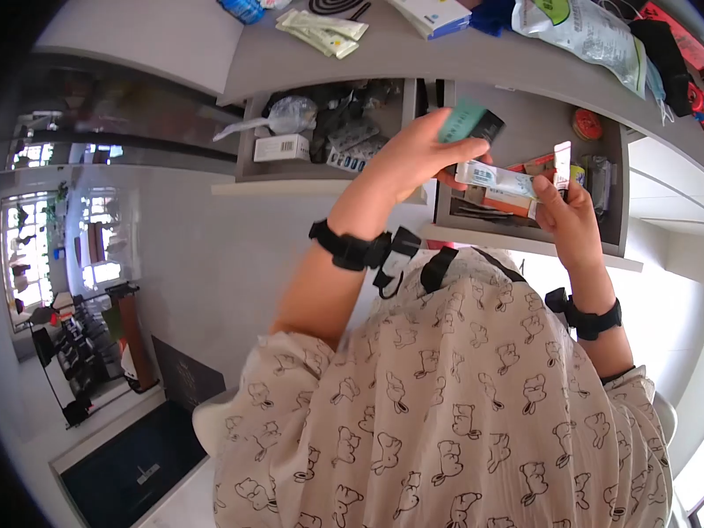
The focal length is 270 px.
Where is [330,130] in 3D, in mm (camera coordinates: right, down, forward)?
(-45, -253, 470)

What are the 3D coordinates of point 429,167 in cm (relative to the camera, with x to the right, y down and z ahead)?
(6.9, -8.9, 22.6)

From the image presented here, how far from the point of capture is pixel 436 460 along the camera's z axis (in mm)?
128

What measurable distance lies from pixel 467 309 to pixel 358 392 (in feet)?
0.428

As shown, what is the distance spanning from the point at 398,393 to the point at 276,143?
0.462 metres

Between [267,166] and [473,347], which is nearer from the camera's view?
[473,347]

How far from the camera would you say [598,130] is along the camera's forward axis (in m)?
0.291

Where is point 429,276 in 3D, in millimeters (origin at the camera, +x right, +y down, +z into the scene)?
(104, 17, 351)

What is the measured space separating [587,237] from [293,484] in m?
0.329

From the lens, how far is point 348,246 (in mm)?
259

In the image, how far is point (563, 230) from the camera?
213mm

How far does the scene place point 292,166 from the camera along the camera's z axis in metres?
0.495

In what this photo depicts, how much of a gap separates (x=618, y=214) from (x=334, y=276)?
1.515 ft

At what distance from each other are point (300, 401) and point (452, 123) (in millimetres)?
296

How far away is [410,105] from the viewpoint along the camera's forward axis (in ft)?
1.174

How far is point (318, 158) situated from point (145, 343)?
109.02 inches

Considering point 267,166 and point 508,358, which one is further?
point 267,166

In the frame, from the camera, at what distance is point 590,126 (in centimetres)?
29.9

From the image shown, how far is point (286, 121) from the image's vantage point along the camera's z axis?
1.411 feet

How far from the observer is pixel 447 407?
15.8cm
